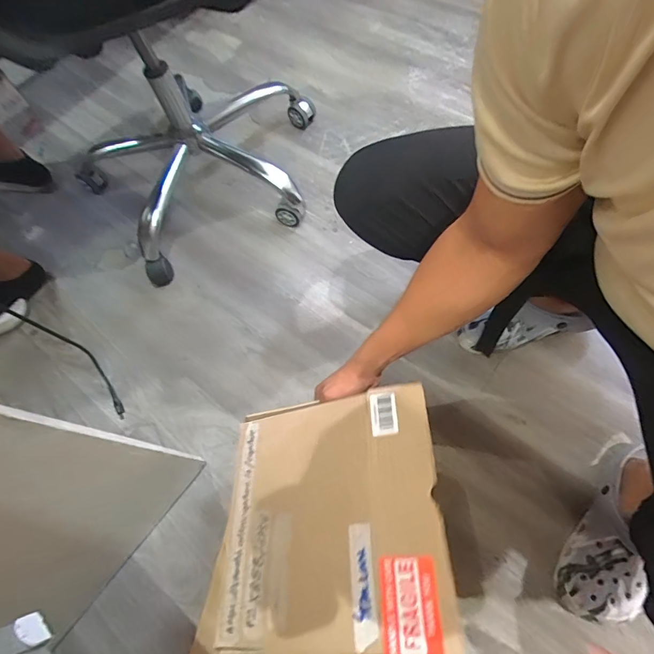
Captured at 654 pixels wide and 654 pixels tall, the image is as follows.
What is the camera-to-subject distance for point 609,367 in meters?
0.714

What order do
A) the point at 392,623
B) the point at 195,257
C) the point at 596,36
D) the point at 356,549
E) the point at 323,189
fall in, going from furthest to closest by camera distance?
the point at 323,189 > the point at 195,257 > the point at 356,549 > the point at 392,623 > the point at 596,36

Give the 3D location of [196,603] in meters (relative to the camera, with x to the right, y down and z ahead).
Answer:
(-0.202, 0.430, 0.615)

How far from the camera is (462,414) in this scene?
2.333ft

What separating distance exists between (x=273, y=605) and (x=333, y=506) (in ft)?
0.376

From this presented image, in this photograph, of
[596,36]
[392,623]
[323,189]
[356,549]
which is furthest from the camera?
[323,189]

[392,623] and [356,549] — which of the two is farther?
[356,549]

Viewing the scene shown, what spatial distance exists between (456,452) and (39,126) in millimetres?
1240

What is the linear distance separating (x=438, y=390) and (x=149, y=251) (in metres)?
0.641

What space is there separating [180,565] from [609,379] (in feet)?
2.632

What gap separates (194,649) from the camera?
540mm

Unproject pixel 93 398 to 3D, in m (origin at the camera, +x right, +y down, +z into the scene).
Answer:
(-0.445, 0.137, 0.756)

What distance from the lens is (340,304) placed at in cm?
81.5

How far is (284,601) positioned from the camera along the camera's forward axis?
1.352 ft

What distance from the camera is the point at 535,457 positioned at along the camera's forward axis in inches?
26.67

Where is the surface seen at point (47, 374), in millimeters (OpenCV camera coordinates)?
(-536, 91, 762)

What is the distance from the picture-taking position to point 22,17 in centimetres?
48.3

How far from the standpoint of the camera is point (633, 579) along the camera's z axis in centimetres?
55.0

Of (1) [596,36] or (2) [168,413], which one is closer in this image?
(1) [596,36]

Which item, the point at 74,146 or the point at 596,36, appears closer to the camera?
the point at 596,36

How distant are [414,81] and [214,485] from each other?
42.80 inches

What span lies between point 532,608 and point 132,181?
1122mm

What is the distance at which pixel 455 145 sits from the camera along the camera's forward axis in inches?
18.94
